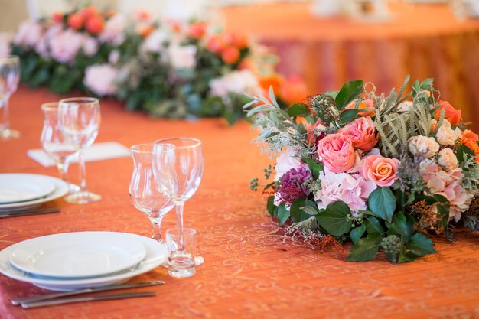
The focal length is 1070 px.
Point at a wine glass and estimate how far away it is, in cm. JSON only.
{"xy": [177, 173], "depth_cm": 153.1}
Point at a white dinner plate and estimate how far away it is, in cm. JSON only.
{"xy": [77, 255], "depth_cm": 156.8}
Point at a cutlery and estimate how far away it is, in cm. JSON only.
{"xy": [83, 291], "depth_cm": 146.7}
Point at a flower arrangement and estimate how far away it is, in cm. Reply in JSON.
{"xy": [149, 63], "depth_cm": 297.5}
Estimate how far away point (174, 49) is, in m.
2.87
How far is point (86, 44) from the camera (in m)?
3.22
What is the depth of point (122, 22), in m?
3.16
